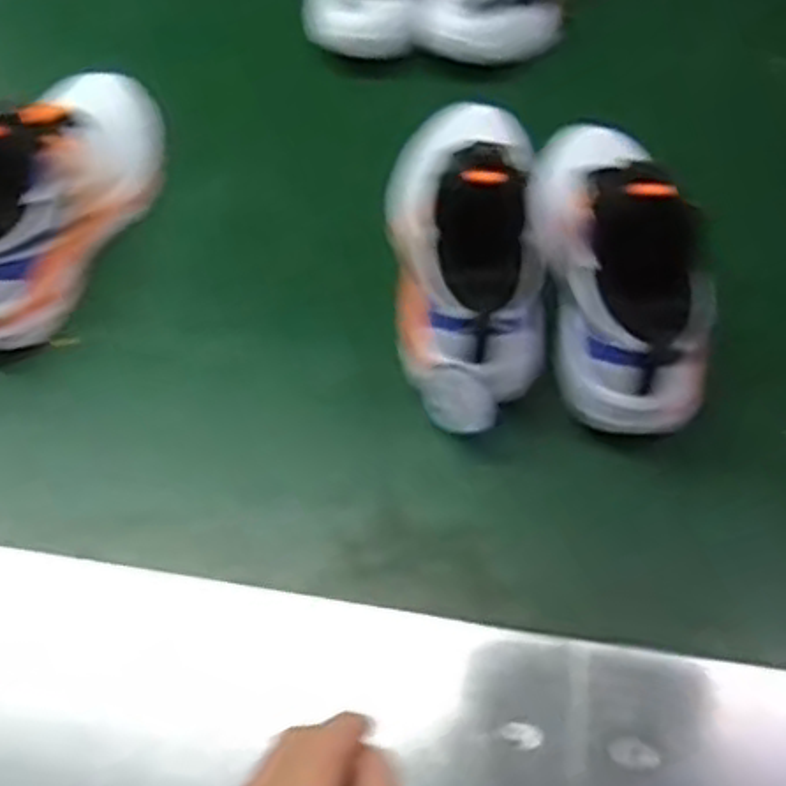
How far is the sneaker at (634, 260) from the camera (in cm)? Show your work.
Edge pixels: (602, 125), (652, 434)
Real span across the line of sight ≈ 20.3 cm
Span in the image = √((652 - 602)² + (434 - 125)²) = 313 px
Focal length ≈ 1050 px
Distance from the camera = focal length · real span / span in the image = 1050 · 20.3 / 313 = 68.1 cm
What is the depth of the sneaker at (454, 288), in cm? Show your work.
Edge pixels: (452, 104), (481, 432)
Real span across the line of sight ≈ 22.0 cm
Span in the image = √((481 - 452)² + (432 - 104)²) = 329 px
Distance from the camera = focal length · real span / span in the image = 1050 · 22.0 / 329 = 70.2 cm
